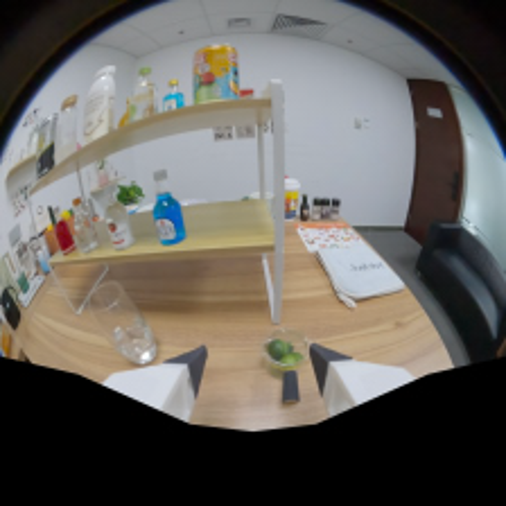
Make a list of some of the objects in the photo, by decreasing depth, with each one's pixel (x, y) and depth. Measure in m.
- green potted plant: [132, 195]; 1.250 m
- clear glass bowl: [297, 337]; 0.249 m
- green lime: [276, 349]; 0.238 m
- blue liquid bottle: [168, 215]; 0.231 m
- green lime: [292, 358]; 0.230 m
- clear glass bottle: [172, 100]; 0.226 m
- clear glass bottle: [116, 217]; 0.224 m
- clear drinking glass: [114, 310]; 0.186 m

